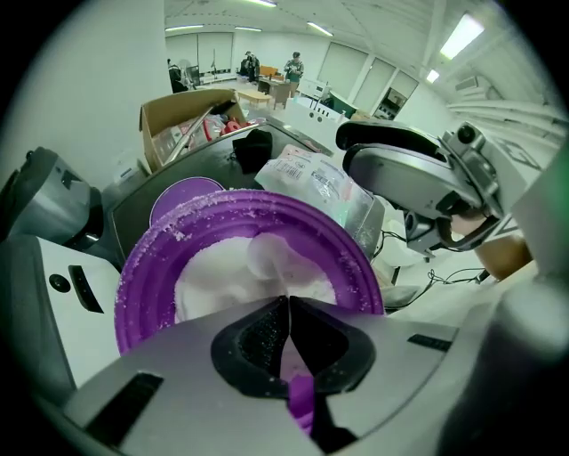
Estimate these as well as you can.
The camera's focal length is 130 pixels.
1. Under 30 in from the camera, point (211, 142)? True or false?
True
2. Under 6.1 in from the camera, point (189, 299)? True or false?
True
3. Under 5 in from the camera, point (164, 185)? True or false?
False
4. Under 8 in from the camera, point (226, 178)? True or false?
False
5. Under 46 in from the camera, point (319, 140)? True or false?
False
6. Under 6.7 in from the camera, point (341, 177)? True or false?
False
